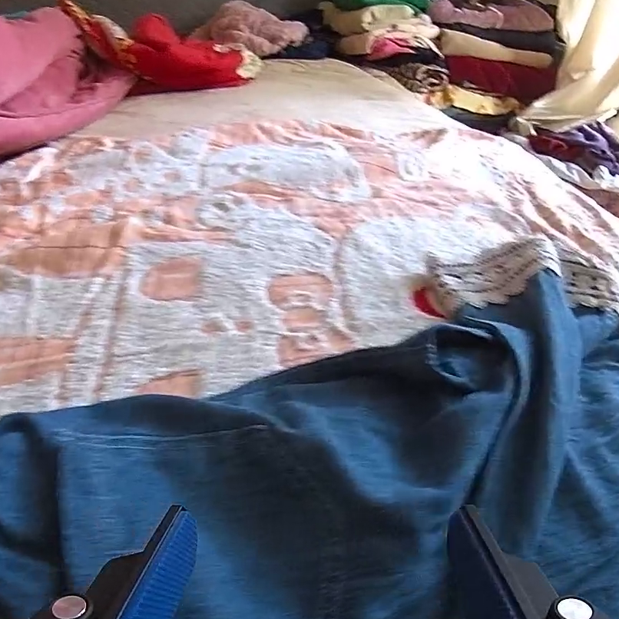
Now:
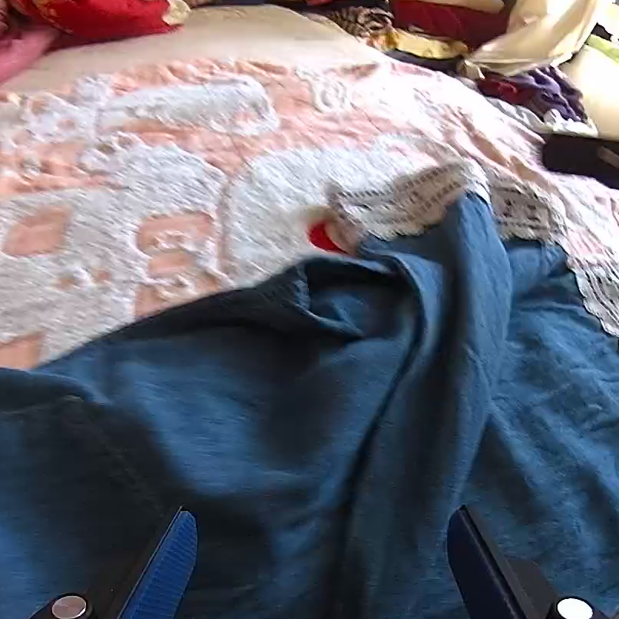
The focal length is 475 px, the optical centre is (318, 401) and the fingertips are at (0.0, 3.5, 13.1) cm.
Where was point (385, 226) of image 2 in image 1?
[478, 296]
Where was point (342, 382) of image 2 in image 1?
[466, 423]
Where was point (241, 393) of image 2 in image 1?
[387, 430]
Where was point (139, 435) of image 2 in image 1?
[321, 458]
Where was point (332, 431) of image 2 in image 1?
[462, 459]
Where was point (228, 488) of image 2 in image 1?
[390, 499]
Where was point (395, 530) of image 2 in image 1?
[503, 535]
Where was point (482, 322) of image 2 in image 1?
[561, 379]
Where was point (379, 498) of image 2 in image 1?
[490, 511]
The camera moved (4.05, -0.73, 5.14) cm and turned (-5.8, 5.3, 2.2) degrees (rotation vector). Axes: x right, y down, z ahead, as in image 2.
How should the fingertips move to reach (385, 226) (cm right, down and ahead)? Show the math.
In image 1: (478, 296)
Lens distortion: too large to triangulate
Depth by eye ≈ 27.0 cm
Right of the camera ≈ 4.1 cm
Down from the camera ≈ -10.5 cm
From the fingertips = (right, down, depth) − fingertips = (4.1, -10.5, 27.0) − (0.0, 3.5, 13.1) = (4.1, -14.0, 13.9) cm
If I closed now, would that point be between the fingertips? no
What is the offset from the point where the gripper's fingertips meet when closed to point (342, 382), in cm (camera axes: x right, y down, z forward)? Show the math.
In image 1: (466, 423)
Lens distortion: too large to triangulate
Depth by eye ≈ 16.9 cm
Right of the camera = (x − centre x) × depth / focal length = (342 − 318) × 16.9 / 475 = 0.9 cm
Down from the camera = (y − centre y) × depth / focal length = (382 − 401) × 16.9 / 475 = -0.7 cm
From the fingertips = (right, down, depth) − fingertips = (0.9, -0.7, 16.9) − (0.0, 3.5, 13.1) = (0.9, -4.2, 3.8) cm
If I closed now, would that point be between the fingertips? no
